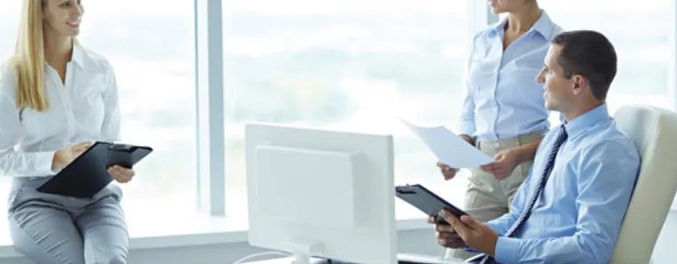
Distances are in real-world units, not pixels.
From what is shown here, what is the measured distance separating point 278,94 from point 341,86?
294mm

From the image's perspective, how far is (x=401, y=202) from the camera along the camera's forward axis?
15.5 ft

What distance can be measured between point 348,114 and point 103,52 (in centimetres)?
110

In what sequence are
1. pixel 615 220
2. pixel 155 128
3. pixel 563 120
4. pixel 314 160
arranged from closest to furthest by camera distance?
pixel 314 160, pixel 615 220, pixel 563 120, pixel 155 128

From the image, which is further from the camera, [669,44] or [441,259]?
[669,44]

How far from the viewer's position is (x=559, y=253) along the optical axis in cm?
252

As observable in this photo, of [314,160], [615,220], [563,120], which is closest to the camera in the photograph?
[314,160]

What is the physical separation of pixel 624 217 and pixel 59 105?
6.53ft

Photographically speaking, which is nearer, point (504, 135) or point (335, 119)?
point (504, 135)

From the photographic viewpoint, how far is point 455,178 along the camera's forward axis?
481 centimetres

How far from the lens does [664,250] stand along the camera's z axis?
159 inches

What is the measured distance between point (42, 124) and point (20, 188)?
231 millimetres

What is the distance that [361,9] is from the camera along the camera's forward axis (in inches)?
177

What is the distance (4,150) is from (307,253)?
1.70 m

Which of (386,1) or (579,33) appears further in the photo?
(386,1)

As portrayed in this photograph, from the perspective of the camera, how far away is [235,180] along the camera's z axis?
4.42m

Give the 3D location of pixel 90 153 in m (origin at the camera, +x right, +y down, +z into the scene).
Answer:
(-0.75, 0.07, 3.08)

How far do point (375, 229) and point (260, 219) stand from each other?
316 mm

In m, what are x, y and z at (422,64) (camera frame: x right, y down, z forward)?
(0.39, -0.31, 4.66)

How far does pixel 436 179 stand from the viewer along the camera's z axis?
4.73 metres

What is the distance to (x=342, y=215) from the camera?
2090 millimetres

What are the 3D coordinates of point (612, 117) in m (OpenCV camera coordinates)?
(0.74, -0.04, 2.72)

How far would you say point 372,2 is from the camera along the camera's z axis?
4516 mm
